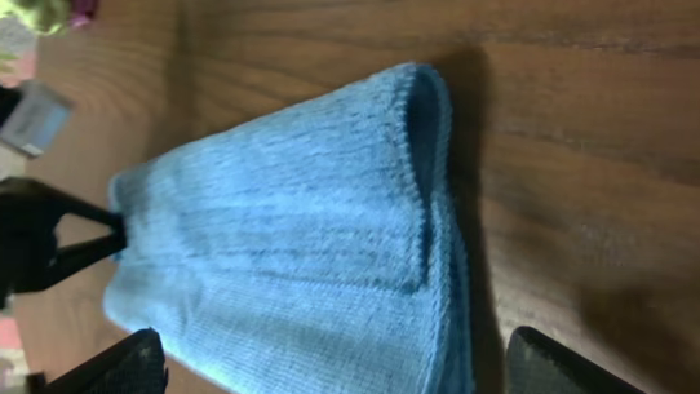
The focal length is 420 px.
Input: Which is further off, the point at column 187, row 29 or the point at column 473, row 393?
Output: point at column 187, row 29
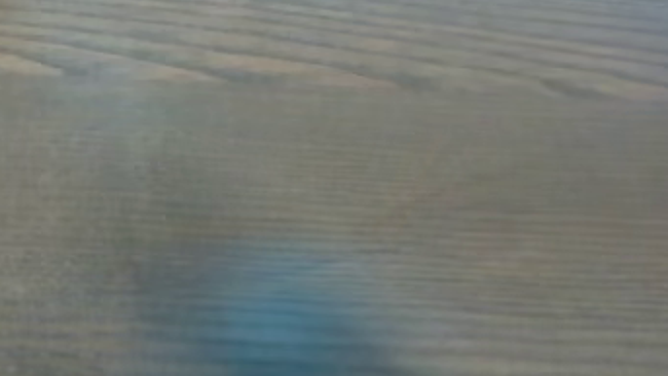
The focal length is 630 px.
Input: Which is further off, the point at column 445, row 258 or the point at column 84, row 242?
Output: point at column 445, row 258
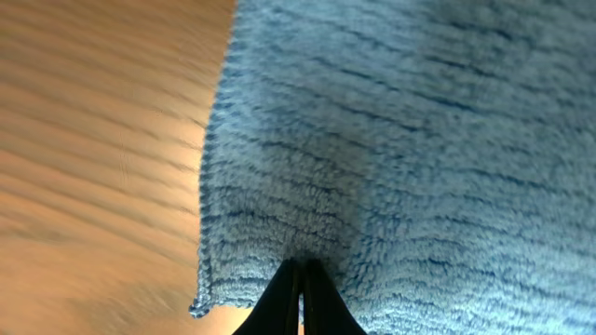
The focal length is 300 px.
Input: Which is further off, the point at column 158, row 48 or the point at column 504, row 319?
Output: point at column 504, row 319
